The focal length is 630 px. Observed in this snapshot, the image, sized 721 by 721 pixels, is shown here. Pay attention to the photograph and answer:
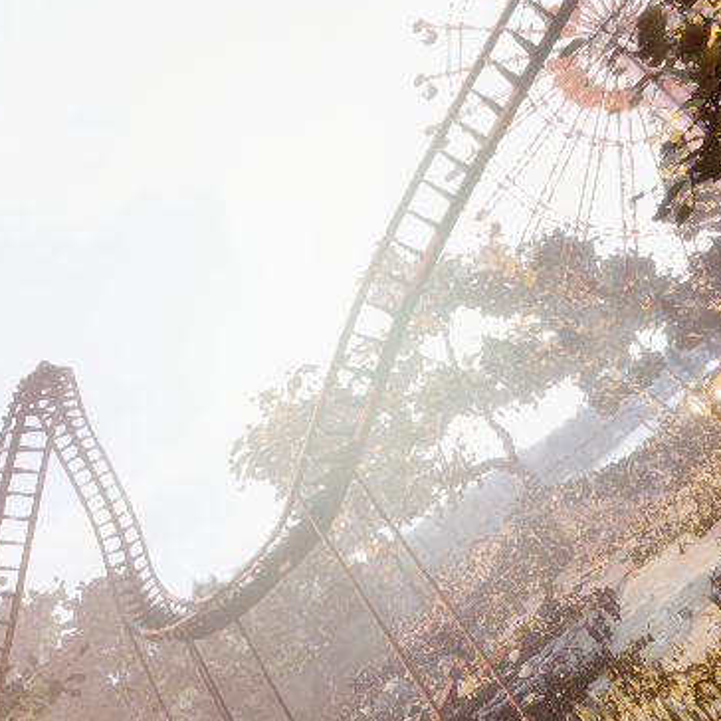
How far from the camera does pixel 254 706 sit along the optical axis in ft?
219

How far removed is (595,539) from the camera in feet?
183

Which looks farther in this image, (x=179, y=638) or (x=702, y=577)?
(x=179, y=638)

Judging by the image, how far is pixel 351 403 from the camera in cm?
1805

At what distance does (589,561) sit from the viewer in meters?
49.1

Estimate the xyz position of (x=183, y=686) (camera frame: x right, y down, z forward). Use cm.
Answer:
(-2252, 3889, 8306)

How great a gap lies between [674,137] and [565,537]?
5614 centimetres

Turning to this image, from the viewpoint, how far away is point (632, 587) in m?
32.9

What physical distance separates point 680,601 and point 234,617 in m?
16.2

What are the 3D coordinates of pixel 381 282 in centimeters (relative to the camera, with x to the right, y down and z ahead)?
(207, -1015, 7683)

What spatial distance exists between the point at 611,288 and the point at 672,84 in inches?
1284

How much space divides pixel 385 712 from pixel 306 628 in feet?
102

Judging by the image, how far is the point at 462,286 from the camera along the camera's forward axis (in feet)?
242

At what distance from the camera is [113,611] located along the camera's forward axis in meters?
77.4

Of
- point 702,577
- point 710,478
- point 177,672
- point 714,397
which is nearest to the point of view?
point 714,397

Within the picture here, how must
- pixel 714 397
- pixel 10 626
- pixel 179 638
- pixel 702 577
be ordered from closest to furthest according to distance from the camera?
pixel 714 397 → pixel 10 626 → pixel 702 577 → pixel 179 638

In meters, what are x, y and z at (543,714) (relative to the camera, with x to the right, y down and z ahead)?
(5.68, 11.10, 23.55)

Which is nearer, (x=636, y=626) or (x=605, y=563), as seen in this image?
(x=636, y=626)

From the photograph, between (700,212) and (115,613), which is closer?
(700,212)

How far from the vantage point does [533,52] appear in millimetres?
16720

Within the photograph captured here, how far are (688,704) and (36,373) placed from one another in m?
25.5

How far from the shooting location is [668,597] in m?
27.4

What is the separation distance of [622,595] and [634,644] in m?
9.19
